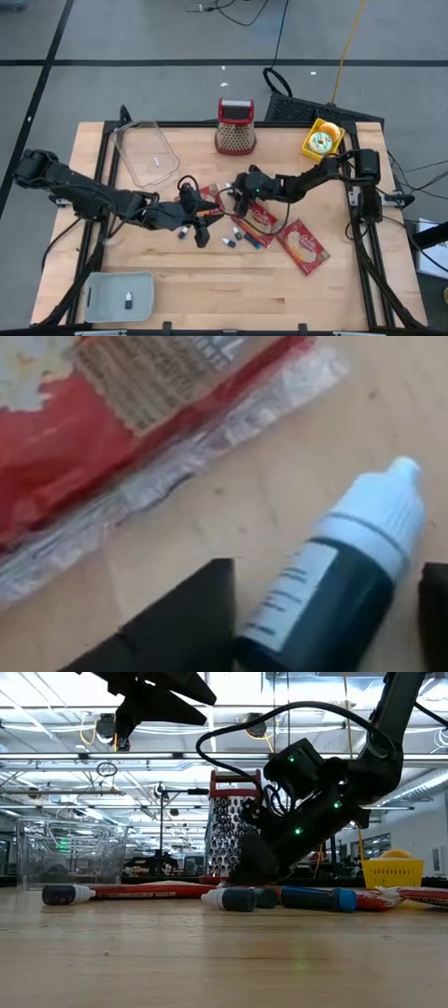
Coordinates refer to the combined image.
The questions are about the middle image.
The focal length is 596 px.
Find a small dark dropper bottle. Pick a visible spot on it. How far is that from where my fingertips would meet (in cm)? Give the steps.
Where the fingertips would meet: at (324, 582), depth ≈ 10.9 cm
Small dark dropper bottle: at (334, 588), depth ≈ 9.9 cm
Forward = object depth - fingertip depth = 9.9 - 10.9 = -1.0 cm
Right of the fingertips ≈ 0.1 cm
Down from the fingertips ≈ -0.1 cm
Distance = √(forward² + right² + down²) = √((-1.0)² + 0.1² + (-0.1)²) = 1.0 cm
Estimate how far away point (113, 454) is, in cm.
11.7
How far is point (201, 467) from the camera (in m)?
0.125
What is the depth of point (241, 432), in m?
0.127
